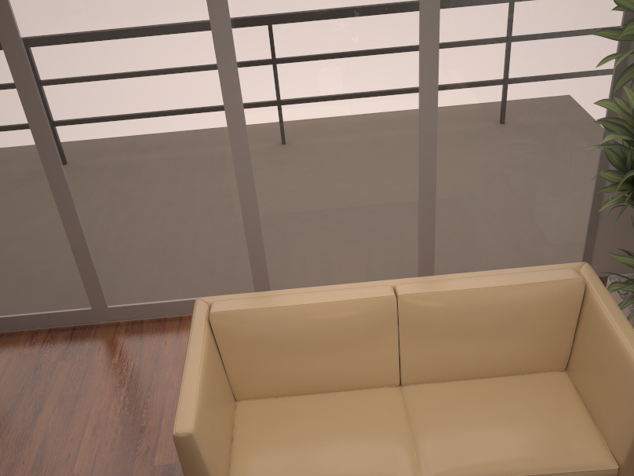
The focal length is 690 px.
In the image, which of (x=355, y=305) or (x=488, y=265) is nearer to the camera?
(x=355, y=305)

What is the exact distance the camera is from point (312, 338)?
2.94 m

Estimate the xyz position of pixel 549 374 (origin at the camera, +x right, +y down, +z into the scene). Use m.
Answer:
(1.05, 0.61, 3.05)

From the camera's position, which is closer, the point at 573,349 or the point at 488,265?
the point at 573,349

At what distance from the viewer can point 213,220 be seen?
405cm

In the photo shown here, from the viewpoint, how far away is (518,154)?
3.93 meters

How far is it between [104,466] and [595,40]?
3.26m

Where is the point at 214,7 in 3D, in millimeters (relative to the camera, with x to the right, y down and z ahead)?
(-488, -1089, 3491)

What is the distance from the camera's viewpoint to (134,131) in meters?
3.78

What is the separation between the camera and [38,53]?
3.57m

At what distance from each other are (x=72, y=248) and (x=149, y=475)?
1.51m

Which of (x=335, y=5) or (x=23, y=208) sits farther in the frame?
(x=23, y=208)

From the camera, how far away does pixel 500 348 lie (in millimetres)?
2975

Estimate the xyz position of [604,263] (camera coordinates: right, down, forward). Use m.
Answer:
(1.80, 0.16, 4.32)

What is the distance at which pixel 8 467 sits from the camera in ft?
11.0

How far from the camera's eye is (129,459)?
3330 mm

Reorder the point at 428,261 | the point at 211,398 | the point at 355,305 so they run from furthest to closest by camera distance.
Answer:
1. the point at 428,261
2. the point at 355,305
3. the point at 211,398

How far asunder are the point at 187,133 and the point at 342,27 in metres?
0.97

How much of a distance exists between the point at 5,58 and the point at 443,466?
9.35 feet

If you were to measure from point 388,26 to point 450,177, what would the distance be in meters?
0.90

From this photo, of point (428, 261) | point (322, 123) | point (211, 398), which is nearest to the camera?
point (211, 398)

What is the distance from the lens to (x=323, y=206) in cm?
404

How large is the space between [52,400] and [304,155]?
1.94 meters
